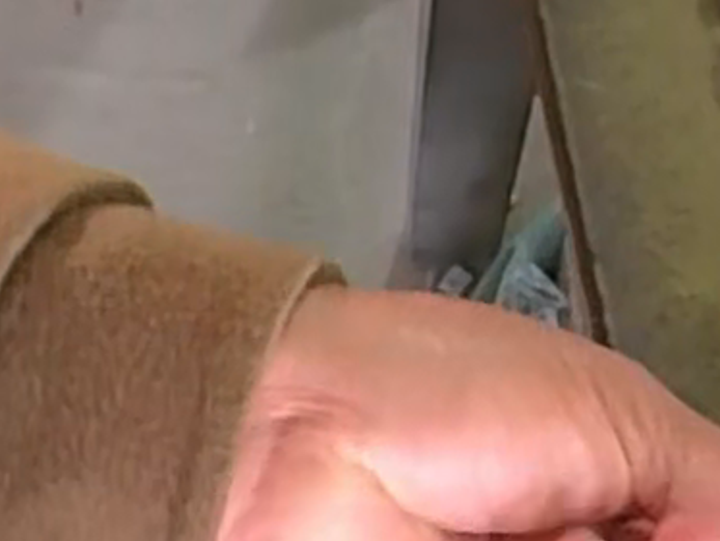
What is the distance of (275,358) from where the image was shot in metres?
0.23

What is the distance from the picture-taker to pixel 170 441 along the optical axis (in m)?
0.23

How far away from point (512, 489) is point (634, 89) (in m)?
0.18

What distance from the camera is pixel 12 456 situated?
0.771ft

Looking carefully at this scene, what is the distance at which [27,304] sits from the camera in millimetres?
240

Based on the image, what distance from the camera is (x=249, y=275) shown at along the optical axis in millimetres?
237

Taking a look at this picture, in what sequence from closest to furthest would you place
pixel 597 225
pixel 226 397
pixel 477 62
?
pixel 226 397, pixel 597 225, pixel 477 62

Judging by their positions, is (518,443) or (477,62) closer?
(518,443)

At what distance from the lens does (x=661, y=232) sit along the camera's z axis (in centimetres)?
36.3

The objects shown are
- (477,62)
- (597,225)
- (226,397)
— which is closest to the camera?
(226,397)

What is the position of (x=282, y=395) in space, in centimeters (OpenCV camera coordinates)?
(-1.3, 2.1, 23.1)

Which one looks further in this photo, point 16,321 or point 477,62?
point 477,62

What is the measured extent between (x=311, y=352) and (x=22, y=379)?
4.9 cm

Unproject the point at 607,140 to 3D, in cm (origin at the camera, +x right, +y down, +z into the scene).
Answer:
(7.0, -3.7, 37.8)

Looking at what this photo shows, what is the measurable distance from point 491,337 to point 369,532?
0.04 meters

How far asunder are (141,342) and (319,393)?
3.1 centimetres

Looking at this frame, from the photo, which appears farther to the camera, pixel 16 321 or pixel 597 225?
pixel 597 225

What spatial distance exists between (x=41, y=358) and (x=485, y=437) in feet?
0.25

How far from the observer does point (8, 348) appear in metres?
0.24

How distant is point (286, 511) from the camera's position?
0.23m

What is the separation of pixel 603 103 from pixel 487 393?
171 mm

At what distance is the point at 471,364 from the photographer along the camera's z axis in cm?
23.6

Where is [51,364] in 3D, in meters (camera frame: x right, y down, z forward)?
(-0.052, 0.016, 0.236)
